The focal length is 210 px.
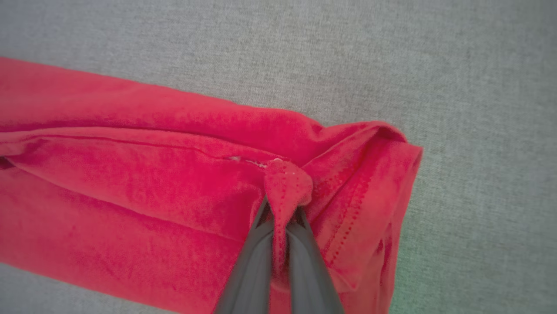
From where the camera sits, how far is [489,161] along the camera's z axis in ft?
0.353

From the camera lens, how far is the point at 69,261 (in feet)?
0.416

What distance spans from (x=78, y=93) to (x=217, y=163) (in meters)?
0.107

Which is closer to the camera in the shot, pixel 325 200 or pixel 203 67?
pixel 325 200

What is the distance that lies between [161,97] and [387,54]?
13.3 centimetres

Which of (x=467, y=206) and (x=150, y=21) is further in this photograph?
(x=150, y=21)

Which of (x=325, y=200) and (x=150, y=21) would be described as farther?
(x=150, y=21)

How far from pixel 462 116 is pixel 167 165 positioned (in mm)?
162

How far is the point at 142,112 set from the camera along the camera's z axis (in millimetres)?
120

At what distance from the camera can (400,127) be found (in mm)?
114

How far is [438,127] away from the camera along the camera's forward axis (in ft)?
0.369

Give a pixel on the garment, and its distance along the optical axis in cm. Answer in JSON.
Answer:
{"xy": [130, 183], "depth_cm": 11.9}

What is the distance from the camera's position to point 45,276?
13.9cm

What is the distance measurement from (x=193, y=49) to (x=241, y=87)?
0.043m

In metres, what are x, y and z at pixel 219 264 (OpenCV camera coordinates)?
(-0.032, 0.049, 0.116)

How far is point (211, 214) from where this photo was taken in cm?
11.3

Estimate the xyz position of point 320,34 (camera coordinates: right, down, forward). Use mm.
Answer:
(25, -83, 127)

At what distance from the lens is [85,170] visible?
0.403 ft
